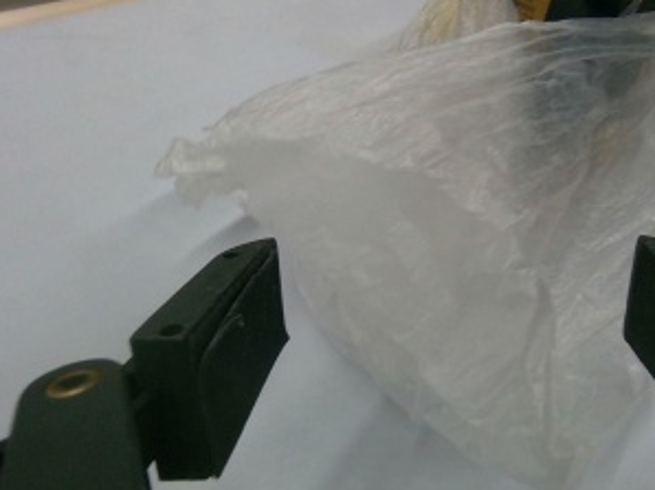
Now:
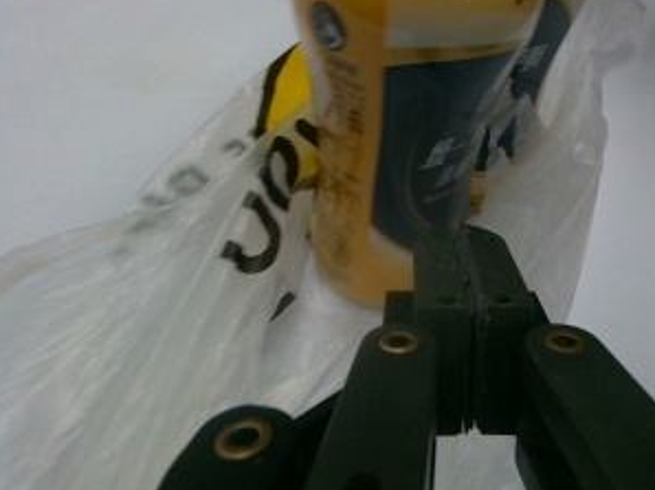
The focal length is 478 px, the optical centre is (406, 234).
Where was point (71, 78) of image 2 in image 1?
[277, 39]
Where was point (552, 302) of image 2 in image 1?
[630, 235]
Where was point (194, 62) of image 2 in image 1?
[363, 43]
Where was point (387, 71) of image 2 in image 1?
out of view
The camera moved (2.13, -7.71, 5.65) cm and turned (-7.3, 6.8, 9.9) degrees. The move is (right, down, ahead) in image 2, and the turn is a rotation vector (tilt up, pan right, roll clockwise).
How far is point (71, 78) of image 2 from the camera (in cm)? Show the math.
In image 1: (277, 39)
Lens distortion: small
Corrected for the turn = (277, 39) rotated by (7.3, -6.8, -9.9) degrees = (162, -14)
Disparity in y = -14 − 78 = -92 px
Pixels from centre = -14 − 234 = -248 px
Depth = (focal length × move down − pixels from centre × move ahead) / disparity = (478 × (-7.71) − (-248) × 5.65) / (-92) = (-3685.38 − (-1401.2)) / (-92) = -2284.18 / (-92) = 24.8 cm
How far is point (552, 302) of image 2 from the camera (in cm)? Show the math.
In image 1: (630, 235)
Lens distortion: small
Corrected for the turn = (630, 235) rotated by (7.3, -6.8, -9.9) degrees = (559, 143)
Disparity in y = 143 − 302 = -159 px
Pixels from centre = 143 − 234 = -91 px
Depth = (focal length × move down − pixels from centre × move ahead) / disparity = (478 × (-7.71) − (-91) × 5.65) / (-159) = (-3685.38 − (-514.15)) / (-159) = -3171.23 / (-159) = 19.9 cm
